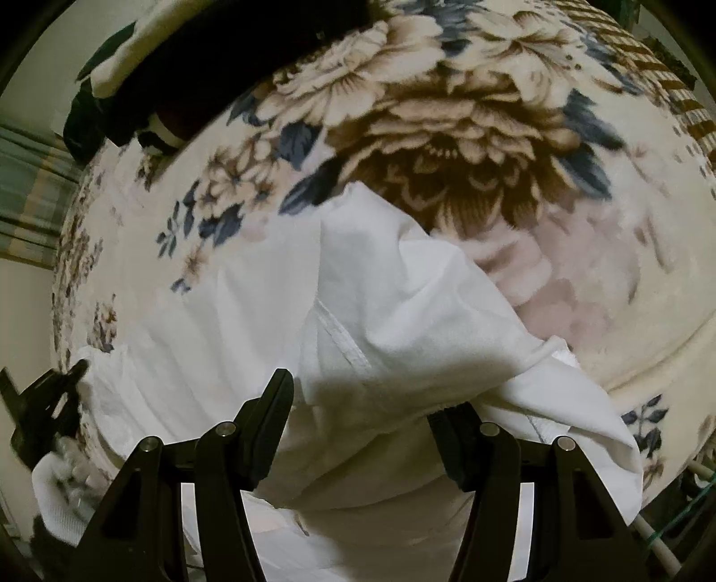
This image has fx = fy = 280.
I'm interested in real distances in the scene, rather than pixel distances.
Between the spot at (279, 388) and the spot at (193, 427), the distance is 0.163 metres.
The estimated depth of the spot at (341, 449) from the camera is 0.125 metres.
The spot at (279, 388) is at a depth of 0.096 metres.
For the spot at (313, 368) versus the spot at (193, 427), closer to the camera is the spot at (313, 368).
